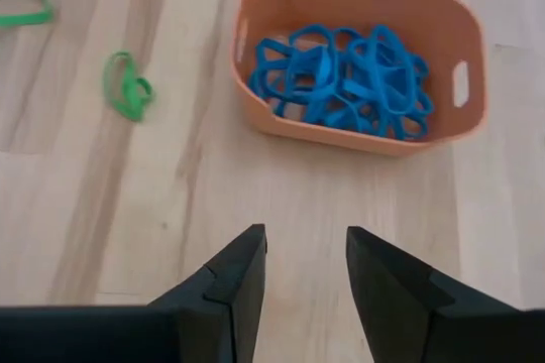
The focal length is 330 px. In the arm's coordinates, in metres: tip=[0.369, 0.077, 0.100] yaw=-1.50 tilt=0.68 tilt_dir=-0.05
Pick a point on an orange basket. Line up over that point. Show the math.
Orange basket: pixel (435, 25)
Spot straight below the gripper: (277, 263)
Error right in the picture ≈ 0.104 m
Error up in the picture ≈ 0.157 m
Picture right, in the arm's axes = (cos(yaw), sin(yaw)) = (cos(-1.50), sin(-1.50)) = (0.071, -0.997)
Picture up, in the arm's axes = (-sin(yaw), cos(yaw)) = (0.997, 0.071)
Move = error right × picture right + error up × picture up = 0.104 × (0.071, -0.997) + 0.157 × (0.997, 0.071) = (0.164, -0.093) m
Goal = tip + move = (0.369, 0.077) + (0.164, -0.093) = (0.533, -0.016) m
Length of the move = √(0.164² + (-0.093)²) = 0.189 m
Lined up before moving (within 0.02 m)? 0.189 ≥ 0.02, so no
